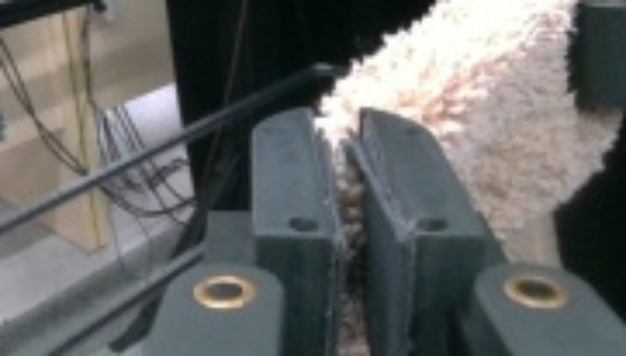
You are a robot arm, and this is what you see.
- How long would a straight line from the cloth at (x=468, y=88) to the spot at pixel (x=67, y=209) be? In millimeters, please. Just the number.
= 1676
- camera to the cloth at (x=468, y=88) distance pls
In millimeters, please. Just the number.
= 146
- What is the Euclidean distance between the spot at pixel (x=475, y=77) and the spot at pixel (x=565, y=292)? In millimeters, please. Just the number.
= 79
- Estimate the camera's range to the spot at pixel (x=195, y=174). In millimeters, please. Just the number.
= 1559
